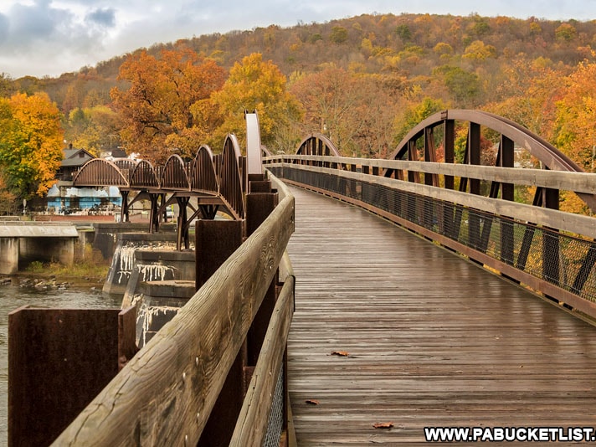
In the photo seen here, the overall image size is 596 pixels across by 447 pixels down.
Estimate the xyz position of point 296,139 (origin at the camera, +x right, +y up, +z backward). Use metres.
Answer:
(-0.10, 6.80, -66.06)

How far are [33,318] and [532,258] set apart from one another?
6894 millimetres

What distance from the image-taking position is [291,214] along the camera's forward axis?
18.4 feet

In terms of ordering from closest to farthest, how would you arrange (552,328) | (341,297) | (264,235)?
(264,235) < (552,328) < (341,297)

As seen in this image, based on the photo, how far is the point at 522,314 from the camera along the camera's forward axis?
7.08 m

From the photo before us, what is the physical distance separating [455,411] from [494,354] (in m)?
1.35

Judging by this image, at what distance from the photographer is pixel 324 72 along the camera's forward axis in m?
69.9

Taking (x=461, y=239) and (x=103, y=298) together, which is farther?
(x=103, y=298)

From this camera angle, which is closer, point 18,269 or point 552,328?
point 552,328

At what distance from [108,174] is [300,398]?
5422 centimetres

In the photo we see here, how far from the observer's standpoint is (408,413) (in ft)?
14.5

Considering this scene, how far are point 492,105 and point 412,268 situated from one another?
52907 millimetres

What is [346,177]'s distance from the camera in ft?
64.5

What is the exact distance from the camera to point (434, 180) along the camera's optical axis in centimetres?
1305

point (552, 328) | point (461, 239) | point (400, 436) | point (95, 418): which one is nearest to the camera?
point (95, 418)

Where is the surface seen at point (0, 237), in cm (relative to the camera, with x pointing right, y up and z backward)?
(-2060, -96, -5667)

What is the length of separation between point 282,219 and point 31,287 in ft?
163

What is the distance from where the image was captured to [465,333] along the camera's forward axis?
6337 mm

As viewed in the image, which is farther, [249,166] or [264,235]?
[249,166]

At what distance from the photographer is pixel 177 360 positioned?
1.48 metres

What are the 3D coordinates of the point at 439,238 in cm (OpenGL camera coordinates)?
(202, -21, -1169)

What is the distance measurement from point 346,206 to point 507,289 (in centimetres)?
1092

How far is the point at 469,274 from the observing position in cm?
933
